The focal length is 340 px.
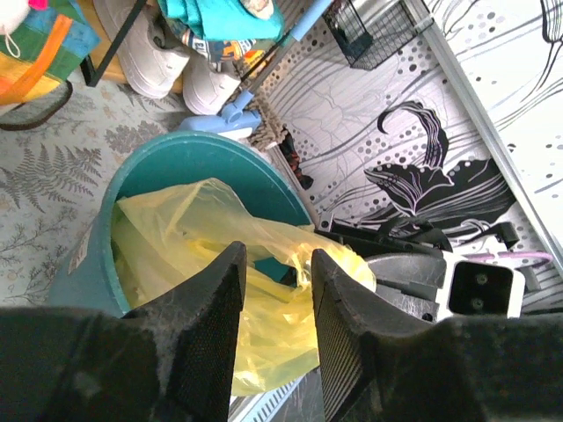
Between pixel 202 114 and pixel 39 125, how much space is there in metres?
0.286

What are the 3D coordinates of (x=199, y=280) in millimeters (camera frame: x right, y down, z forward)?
(-24, 19, 100)

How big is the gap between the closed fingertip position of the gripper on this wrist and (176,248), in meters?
0.069

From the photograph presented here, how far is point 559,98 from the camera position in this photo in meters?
0.628

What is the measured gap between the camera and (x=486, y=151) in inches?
28.35

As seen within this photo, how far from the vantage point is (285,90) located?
0.948 meters

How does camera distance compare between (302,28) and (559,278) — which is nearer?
(302,28)

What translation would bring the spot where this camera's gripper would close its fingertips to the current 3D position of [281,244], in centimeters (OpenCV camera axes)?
(0.2, -0.1, 2.9)

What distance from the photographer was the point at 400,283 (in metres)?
0.222

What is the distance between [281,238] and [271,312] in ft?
0.127

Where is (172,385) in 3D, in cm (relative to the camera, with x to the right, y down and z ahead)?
(-1.9, 3.0, 6.0)

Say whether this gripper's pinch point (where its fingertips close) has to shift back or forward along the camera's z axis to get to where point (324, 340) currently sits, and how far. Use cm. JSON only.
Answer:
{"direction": "back", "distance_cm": 4.6}

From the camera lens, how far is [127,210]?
209 mm

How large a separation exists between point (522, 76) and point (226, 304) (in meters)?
0.789

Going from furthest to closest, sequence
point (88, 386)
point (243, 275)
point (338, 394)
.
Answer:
1. point (243, 275)
2. point (338, 394)
3. point (88, 386)

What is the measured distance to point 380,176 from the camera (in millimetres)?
865

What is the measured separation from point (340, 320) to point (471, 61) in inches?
31.31

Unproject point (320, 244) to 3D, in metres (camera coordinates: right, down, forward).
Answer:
(0.021, 0.015, 0.183)

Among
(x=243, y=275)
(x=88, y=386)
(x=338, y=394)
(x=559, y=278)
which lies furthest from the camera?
(x=559, y=278)

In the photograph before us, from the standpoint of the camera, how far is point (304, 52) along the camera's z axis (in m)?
0.888

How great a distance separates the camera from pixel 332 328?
0.290 ft

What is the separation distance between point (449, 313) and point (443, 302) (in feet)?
0.049

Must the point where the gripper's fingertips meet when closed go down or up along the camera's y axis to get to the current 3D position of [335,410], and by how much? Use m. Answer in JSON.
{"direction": "down", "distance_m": 0.034}

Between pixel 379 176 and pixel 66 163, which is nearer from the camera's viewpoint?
pixel 66 163

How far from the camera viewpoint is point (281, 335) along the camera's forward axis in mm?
172

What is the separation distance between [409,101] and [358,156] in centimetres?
17.7

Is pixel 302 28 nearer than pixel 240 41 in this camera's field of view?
No
